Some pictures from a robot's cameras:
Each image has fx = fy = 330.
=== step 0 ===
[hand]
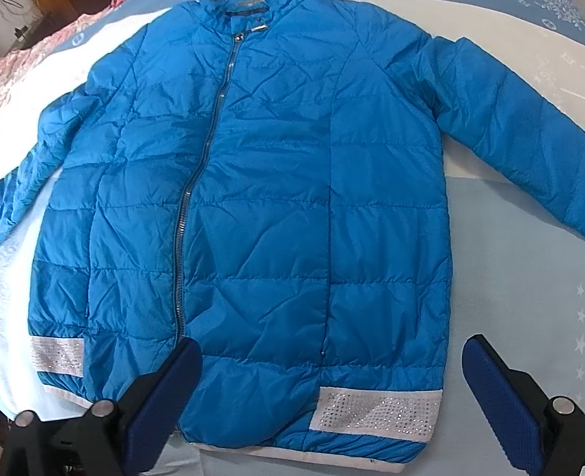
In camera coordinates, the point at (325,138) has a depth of 11.4 in.
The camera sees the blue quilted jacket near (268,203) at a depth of 10.4 in.
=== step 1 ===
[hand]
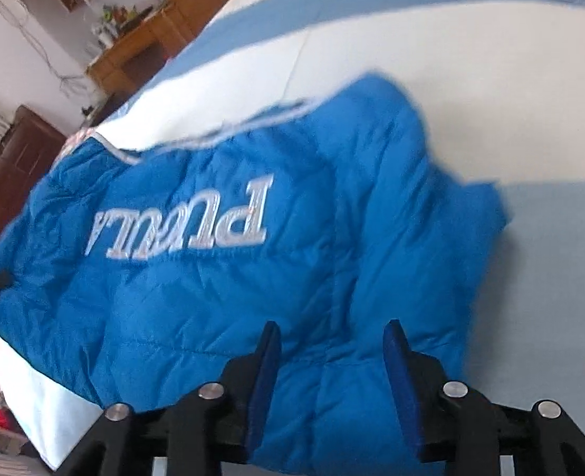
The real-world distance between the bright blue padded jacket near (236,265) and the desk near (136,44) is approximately 111.4 in.
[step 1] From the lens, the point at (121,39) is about 81.6 in away.
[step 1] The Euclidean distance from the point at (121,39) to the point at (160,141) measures 100.8 in.
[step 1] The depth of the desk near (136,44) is 83.7 in.
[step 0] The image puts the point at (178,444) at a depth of 9.5 in.
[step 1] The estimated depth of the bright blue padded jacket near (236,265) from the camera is 8.2 in.
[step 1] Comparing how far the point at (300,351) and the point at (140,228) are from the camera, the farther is the point at (140,228).
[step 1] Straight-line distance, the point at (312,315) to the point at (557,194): 7.6 in.
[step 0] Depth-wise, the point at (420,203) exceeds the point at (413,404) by 2.0 in.
